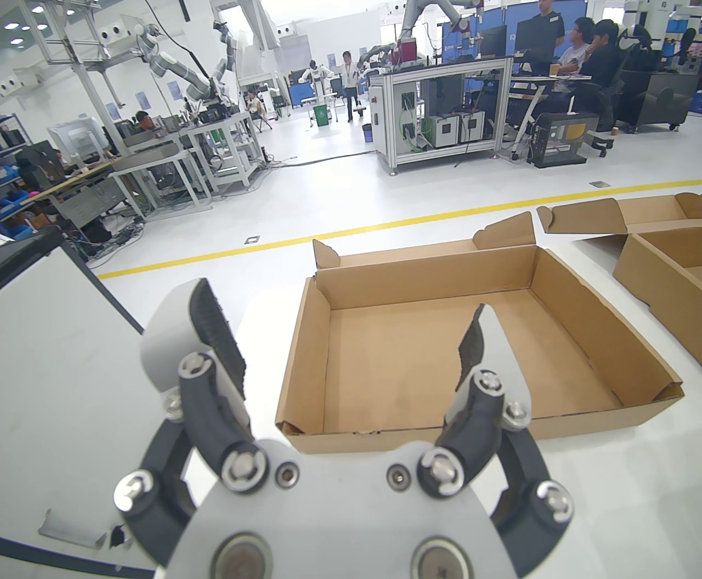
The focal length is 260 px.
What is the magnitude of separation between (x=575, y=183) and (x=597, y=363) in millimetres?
2689

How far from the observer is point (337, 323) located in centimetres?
38.2

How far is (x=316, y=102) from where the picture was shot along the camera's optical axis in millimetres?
5735

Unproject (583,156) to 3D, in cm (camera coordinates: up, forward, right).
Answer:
(135.5, 241.3, 240.0)

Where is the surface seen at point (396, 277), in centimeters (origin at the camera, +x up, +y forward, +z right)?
(2.2, 37.4, 7.9)

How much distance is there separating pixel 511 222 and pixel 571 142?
10.009 feet

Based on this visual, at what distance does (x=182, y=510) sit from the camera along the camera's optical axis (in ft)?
0.201

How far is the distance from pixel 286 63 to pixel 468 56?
436.0 cm

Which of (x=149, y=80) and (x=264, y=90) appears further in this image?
(x=264, y=90)

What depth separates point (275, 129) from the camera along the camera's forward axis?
542.9cm

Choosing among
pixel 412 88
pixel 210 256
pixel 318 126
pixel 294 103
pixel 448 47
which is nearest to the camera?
pixel 210 256

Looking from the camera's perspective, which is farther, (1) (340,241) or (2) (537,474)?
(1) (340,241)

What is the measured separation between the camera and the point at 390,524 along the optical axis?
0.159ft

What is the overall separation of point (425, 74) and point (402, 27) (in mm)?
653

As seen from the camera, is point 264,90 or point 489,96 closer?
point 489,96

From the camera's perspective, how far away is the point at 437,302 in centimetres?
38.0

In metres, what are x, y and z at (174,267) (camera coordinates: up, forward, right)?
(0.221, 2.206, -1.436)

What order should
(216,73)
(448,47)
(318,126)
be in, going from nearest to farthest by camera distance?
(448,47)
(216,73)
(318,126)

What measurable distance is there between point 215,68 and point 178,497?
18.374 ft

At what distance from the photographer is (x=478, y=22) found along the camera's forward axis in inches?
104.29

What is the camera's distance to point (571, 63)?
205.6cm

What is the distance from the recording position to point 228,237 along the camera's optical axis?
2.459 metres

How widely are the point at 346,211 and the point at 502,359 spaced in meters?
2.425
